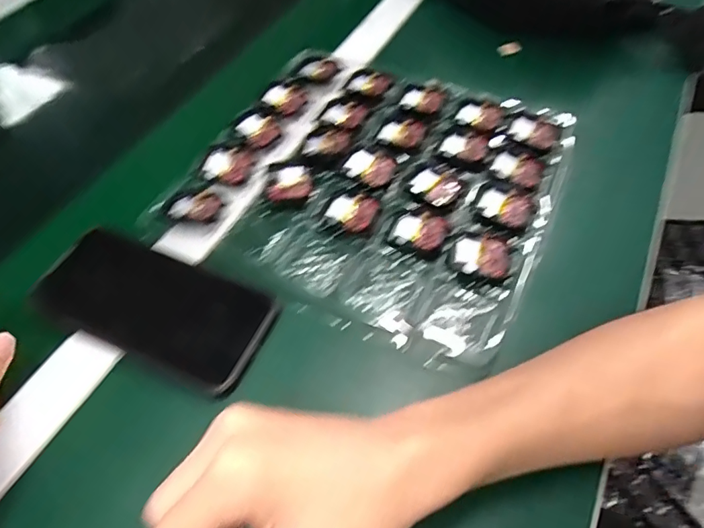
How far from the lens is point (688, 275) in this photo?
1144 mm

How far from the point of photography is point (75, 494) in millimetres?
293

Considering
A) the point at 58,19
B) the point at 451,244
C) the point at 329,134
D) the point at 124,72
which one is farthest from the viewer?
the point at 124,72

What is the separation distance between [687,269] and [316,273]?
1.124m

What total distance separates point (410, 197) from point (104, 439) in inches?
10.65

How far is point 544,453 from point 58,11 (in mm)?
852

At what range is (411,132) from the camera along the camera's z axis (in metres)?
0.431

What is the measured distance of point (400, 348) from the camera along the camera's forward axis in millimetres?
325

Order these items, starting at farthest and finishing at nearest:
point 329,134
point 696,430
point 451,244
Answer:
1. point 329,134
2. point 451,244
3. point 696,430

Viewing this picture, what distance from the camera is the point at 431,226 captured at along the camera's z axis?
1.244 ft

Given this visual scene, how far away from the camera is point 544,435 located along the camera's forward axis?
0.823 ft

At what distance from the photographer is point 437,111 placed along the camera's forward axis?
0.458m

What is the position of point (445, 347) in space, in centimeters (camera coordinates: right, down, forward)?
(5.9, 5.3, 31.8)

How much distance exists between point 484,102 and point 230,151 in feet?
0.739

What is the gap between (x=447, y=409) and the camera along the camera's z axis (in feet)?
0.864

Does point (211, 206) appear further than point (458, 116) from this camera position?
No

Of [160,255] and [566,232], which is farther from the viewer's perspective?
[566,232]

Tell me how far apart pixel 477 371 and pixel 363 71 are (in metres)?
0.316

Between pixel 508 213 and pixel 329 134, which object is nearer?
pixel 508 213

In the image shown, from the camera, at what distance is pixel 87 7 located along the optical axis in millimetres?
796

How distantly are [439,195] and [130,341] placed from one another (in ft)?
0.814

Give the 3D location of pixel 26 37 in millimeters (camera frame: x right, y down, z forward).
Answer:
(-462, -322, 713)

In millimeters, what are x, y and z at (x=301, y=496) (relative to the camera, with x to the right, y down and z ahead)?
(-22, 99, 215)
